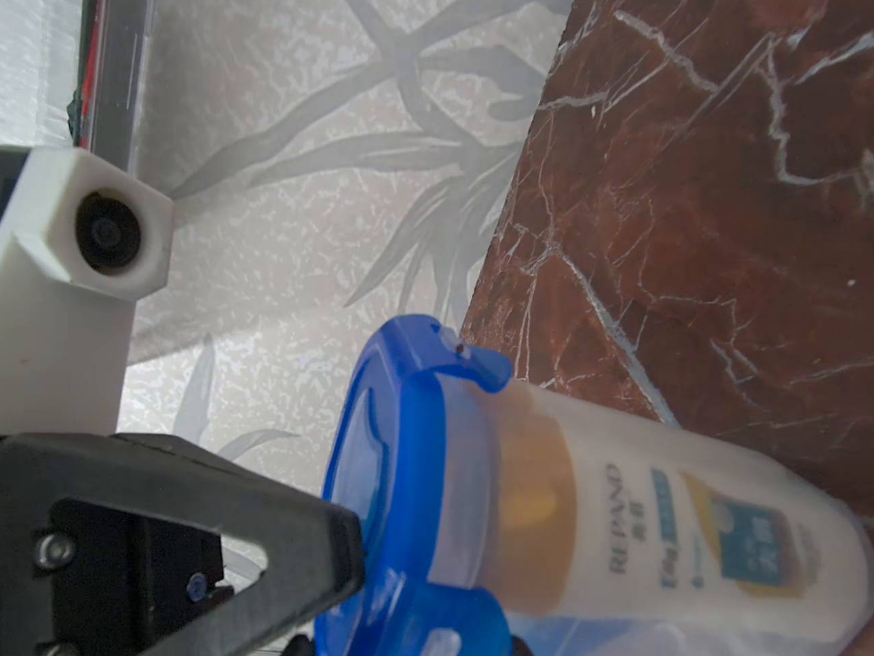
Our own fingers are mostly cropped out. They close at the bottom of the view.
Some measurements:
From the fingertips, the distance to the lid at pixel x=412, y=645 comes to 1.4 cm.
